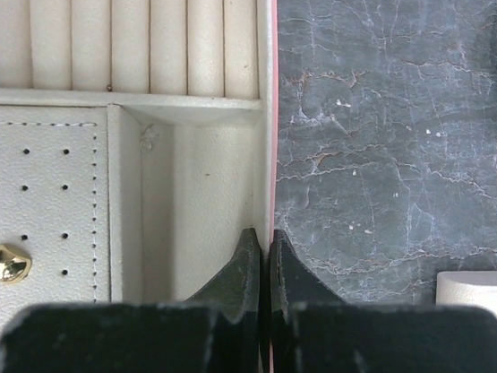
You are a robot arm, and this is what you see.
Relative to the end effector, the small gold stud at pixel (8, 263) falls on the left.
